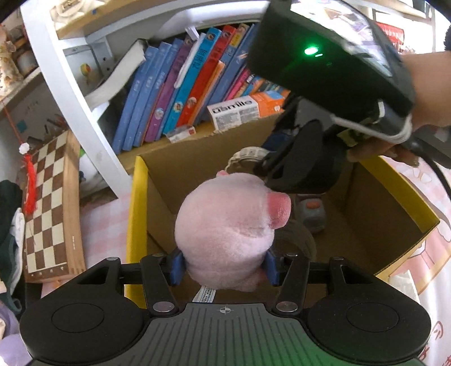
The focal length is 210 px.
What depth direction, closer to the camera or farther from it, takes the books to the grey gadget? closer
Which horizontal direction does the grey gadget take toward the chessboard seen at (49, 203) in this image, right or left? left
From the camera's point of view, does the pig need to move closer or farther to get to the chessboard seen at (49, 203)? farther
Tell me whether the chessboard seen at (49, 203) is left or right of the pig in the image. left
